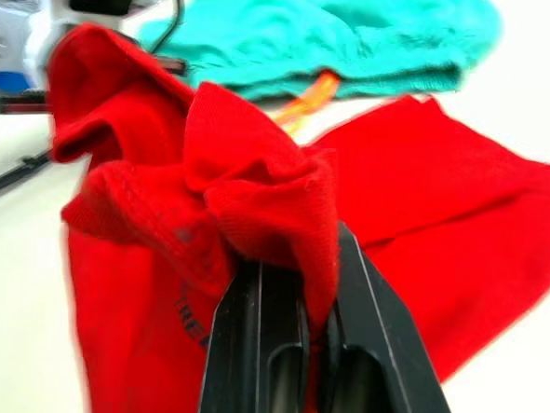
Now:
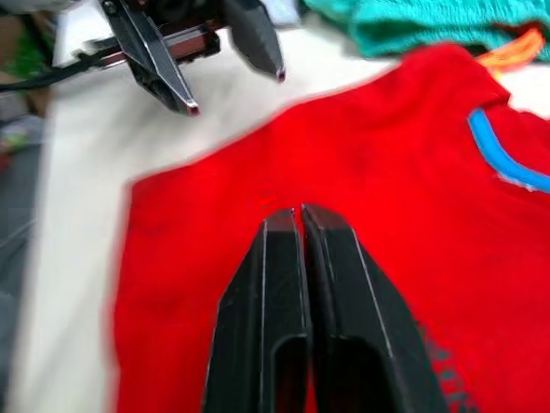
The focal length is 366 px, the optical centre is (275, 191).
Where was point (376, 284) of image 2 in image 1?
on the gripper
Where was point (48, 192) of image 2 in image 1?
out of view
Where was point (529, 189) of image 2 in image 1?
hidden
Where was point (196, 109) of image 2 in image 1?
moved
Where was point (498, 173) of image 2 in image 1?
hidden
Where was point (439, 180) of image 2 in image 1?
hidden
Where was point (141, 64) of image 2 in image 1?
moved
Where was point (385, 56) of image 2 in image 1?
hidden
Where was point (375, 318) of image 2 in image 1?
on the gripper
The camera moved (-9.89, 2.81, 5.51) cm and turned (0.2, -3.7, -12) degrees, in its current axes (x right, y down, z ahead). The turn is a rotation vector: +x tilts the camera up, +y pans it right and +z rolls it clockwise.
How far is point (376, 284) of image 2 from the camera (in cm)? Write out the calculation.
In image 1: it moves with the camera, so can't triangulate
Depth by eye ≈ 6.5 cm
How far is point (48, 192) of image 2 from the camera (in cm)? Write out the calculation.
In image 1: out of view, so can't triangulate
Depth by eye ≈ 22.1 cm
